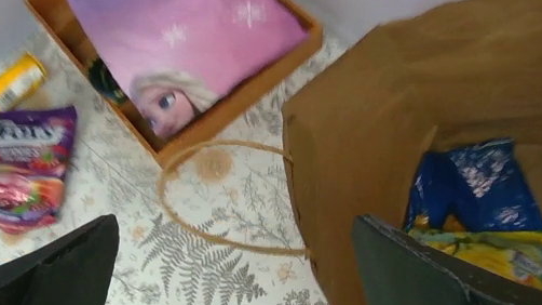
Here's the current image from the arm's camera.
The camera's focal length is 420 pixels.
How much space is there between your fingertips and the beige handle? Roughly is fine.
0.33m, roughly.
